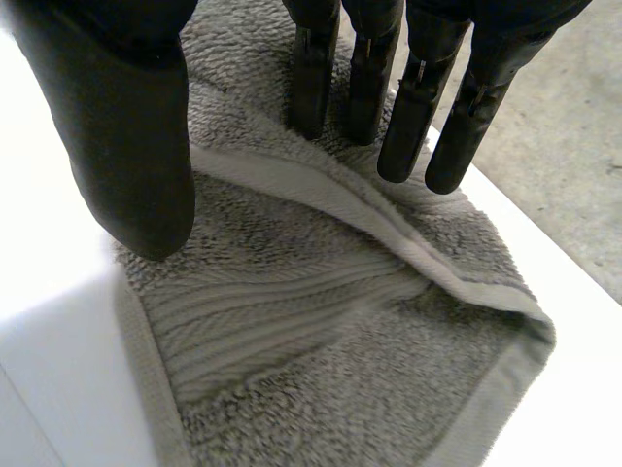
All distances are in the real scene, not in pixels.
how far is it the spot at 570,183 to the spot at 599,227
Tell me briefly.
My estimate is 6.4 centimetres.
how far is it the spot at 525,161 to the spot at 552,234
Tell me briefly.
My estimate is 10.4 centimetres.
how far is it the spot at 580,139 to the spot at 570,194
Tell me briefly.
My estimate is 6.7 centimetres.
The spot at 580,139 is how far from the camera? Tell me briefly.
Roughly 45.7 centimetres.
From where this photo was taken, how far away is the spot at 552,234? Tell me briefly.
49.9 centimetres, roughly.
